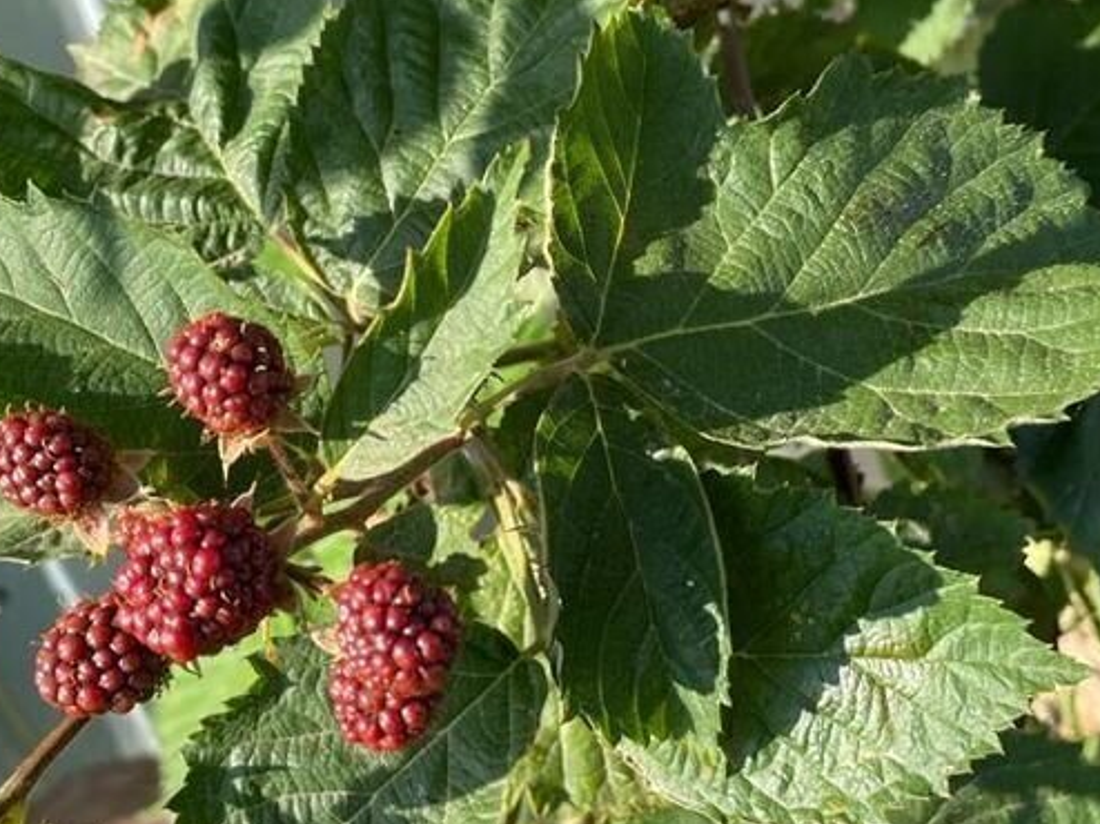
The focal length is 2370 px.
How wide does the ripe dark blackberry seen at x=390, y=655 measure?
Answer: Approximately 1.3 cm
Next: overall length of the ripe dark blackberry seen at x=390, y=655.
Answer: Approximately 2.1 cm
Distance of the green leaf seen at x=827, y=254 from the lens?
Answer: Approximately 29.3 cm
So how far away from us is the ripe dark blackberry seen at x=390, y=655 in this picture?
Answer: Approximately 26.9 cm
